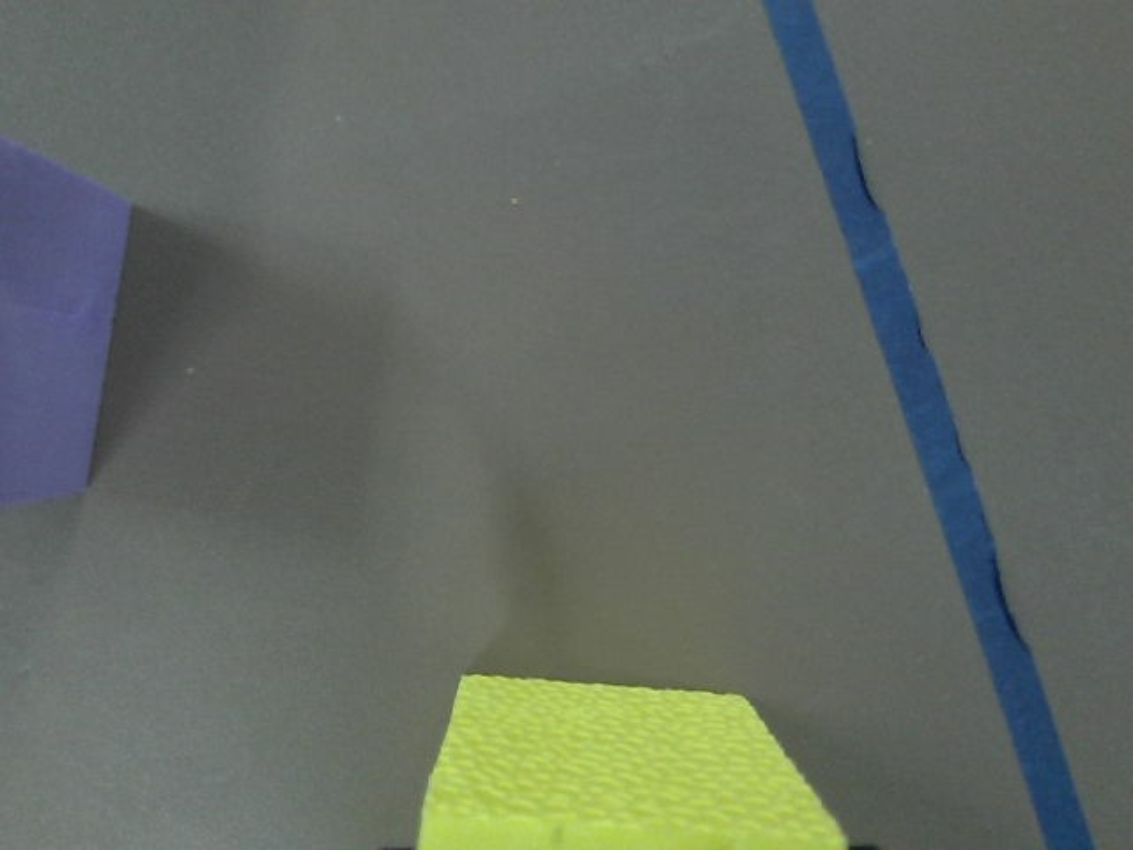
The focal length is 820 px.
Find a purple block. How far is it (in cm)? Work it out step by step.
Position in the image: (64, 225)
Edge pixels: (65, 170), (65, 494)
Apparent span = 494 - 170 = 324 px
True span ~ 6.2 cm
Depth = focal length * true span / apparent span = 820 * 6.2 / 324 = 15.7 cm
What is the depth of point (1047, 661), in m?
0.176
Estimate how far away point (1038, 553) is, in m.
0.175
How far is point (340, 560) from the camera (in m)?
0.172
